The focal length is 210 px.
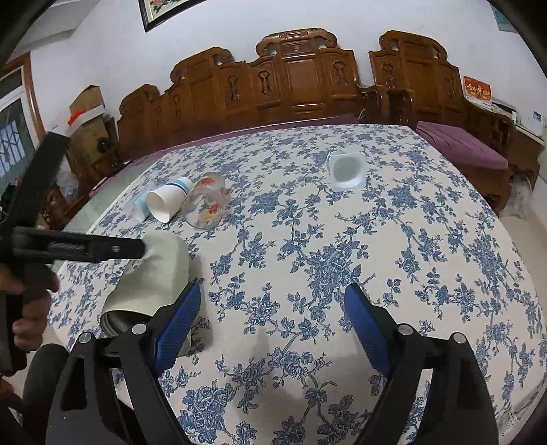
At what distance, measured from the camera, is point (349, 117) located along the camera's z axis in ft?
3.470

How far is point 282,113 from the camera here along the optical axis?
1201mm

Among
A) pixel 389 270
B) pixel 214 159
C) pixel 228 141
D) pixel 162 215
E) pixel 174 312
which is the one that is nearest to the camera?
pixel 174 312

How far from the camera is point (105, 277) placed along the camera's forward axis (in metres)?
0.287

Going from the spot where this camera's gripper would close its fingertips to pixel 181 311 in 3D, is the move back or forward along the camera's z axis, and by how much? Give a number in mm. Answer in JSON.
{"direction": "back", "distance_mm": 42}

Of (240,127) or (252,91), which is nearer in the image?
(252,91)

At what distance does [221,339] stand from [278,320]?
0.061 metres

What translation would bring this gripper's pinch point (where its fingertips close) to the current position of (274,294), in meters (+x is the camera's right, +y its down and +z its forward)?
(0.001, 0.031, 0.088)

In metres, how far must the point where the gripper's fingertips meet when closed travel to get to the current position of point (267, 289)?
0.098

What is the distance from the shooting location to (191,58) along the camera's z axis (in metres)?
1.071

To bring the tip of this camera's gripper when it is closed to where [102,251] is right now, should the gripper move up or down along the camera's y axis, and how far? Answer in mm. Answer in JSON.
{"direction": "up", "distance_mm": 21}

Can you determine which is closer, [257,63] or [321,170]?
[321,170]

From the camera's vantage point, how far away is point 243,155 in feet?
1.798

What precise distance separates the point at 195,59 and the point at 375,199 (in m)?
1.602

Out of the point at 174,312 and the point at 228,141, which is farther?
the point at 228,141

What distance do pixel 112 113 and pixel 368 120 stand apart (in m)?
2.301

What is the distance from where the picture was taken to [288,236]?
279 millimetres

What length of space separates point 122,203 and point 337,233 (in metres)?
0.604

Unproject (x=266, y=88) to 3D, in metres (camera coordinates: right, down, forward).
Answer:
(-0.039, -0.921, 1.140)

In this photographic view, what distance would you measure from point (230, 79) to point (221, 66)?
135mm

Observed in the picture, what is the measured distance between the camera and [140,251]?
16.7 cm

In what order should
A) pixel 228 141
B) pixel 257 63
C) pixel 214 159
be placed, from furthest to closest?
pixel 257 63, pixel 228 141, pixel 214 159

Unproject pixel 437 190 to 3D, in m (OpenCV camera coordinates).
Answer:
(0.294, -0.071, 0.286)

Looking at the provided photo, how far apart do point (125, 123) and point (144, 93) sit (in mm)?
382

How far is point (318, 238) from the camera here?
0.264m

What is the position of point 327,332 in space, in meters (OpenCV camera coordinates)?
(0.051, 0.093, 0.173)

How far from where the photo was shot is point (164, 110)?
1341 millimetres
